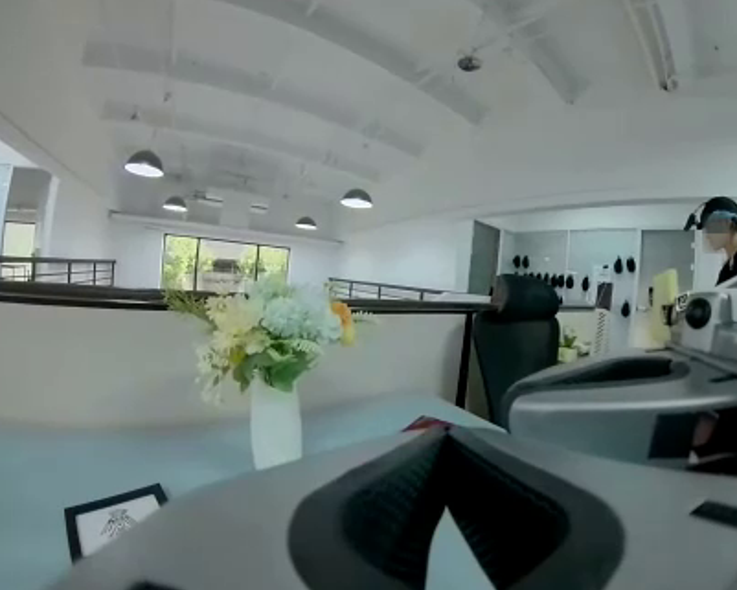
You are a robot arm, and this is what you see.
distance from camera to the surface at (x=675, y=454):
5 cm
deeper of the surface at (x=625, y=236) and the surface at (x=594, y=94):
the surface at (x=625, y=236)
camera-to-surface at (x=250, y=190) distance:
589 cm
